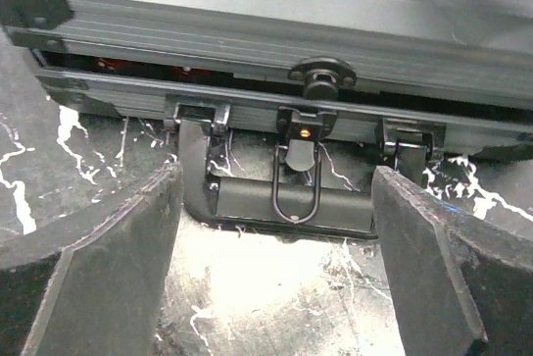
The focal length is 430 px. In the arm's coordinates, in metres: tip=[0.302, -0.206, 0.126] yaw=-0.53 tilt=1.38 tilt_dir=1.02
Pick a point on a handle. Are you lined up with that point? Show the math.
Handle: at (286, 201)
Where the gripper would land if it went straight down: (260, 245)
Gap right in the picture ≈ 0.013 m
Gap up in the picture ≈ 0.019 m
Picture right, in the arm's axes = (cos(yaw), sin(yaw)) = (cos(-0.53), sin(-0.53)) = (0.863, -0.506)
Picture up, in the arm's axes = (-sin(yaw), cos(yaw)) = (0.506, 0.863)
Move = gap right × picture right + gap up × picture up = 0.013 × (0.863, -0.506) + 0.019 × (0.506, 0.863) = (0.021, 0.010) m
New position = tip + move = (0.302, -0.206) + (0.021, 0.010) = (0.323, -0.196) m
Length of the move = √(0.021² + 0.010²) = 0.023 m
Lined up (within 0.02 m)? 0.023 ≥ 0.02, so no
